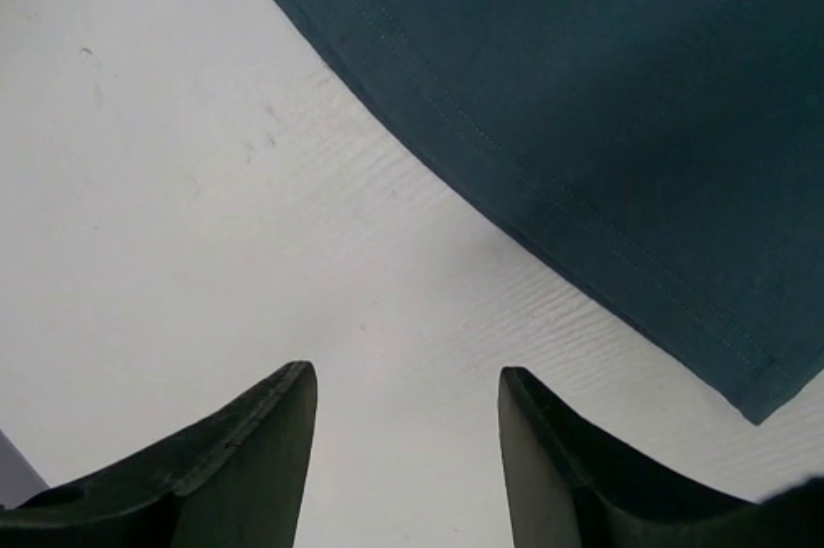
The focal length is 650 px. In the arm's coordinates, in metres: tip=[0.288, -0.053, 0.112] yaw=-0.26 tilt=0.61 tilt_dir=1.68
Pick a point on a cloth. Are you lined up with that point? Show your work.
Cloth: at (700, 97)
Where the gripper would land if lowered vertically: (483, 267)
Gap right in the picture: about 0.068 m
Gap up in the picture: about 0.060 m
Picture right, in the arm's axes = (cos(yaw), sin(yaw)) = (cos(-0.26), sin(-0.26)) = (0.966, -0.257)
Picture up, in the arm's axes = (-sin(yaw), cos(yaw)) = (0.257, 0.966)
Move = gap right * picture right + gap up * picture up = 0.068 * (0.966, -0.257) + 0.060 * (0.257, 0.966) = (0.081, 0.040) m
New position = tip + move = (0.288, -0.053) + (0.081, 0.040) = (0.369, -0.013) m
Length of the move = sqrt(0.081^2 + 0.040^2) = 0.090 m
Lined up (within 0.02 m)? 0.090 >= 0.02, so no
